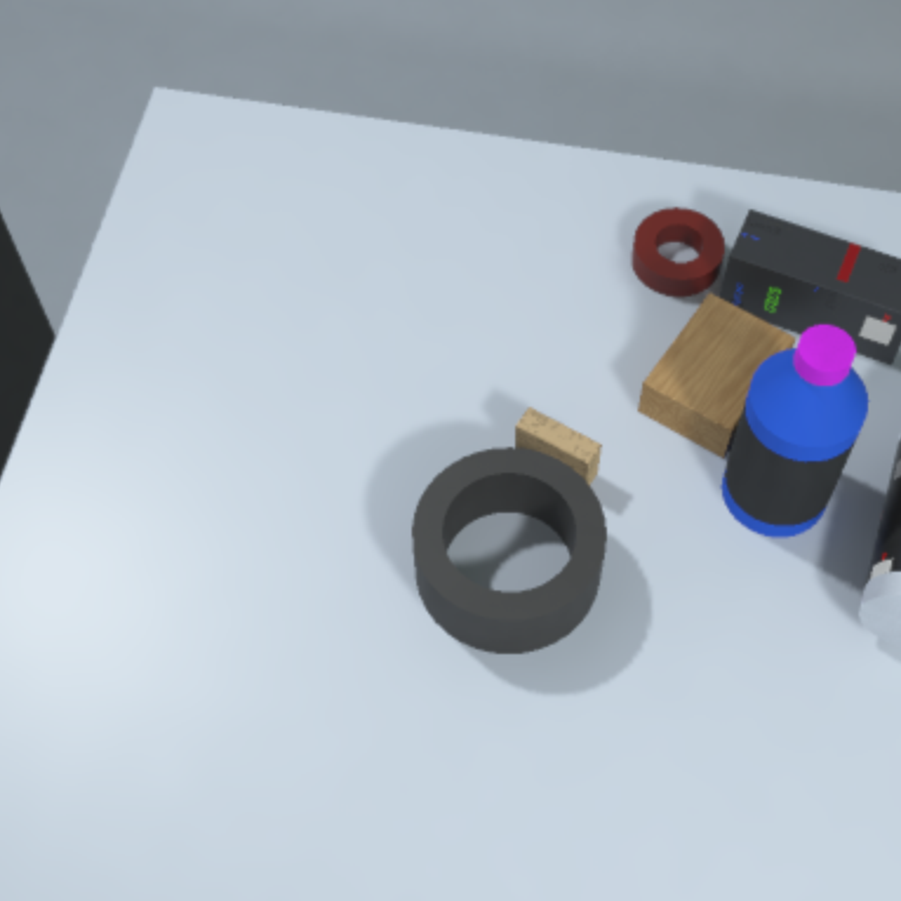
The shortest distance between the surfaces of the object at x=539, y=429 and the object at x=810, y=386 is 7.6 centimetres.
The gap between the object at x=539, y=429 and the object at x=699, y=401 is 5.3 centimetres.
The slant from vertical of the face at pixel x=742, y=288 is 0 deg.
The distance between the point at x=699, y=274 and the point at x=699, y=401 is 11.0 centimetres.
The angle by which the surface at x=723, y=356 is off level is 0 deg.
